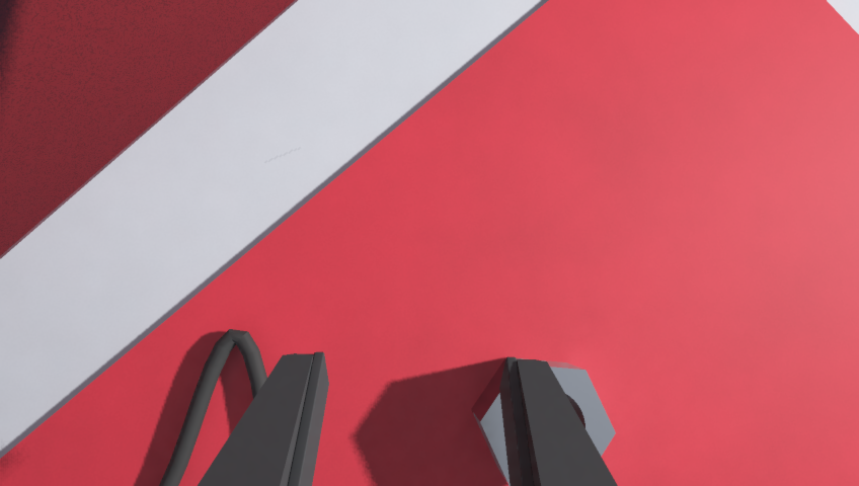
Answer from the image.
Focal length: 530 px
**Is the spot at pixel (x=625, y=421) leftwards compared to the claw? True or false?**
false

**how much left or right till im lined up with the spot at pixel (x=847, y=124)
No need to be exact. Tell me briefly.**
Best guess: 7 inches right.

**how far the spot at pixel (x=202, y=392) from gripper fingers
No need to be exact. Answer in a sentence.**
I estimate 4 inches.

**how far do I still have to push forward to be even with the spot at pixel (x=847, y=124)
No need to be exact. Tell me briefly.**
Approx. 5 inches.

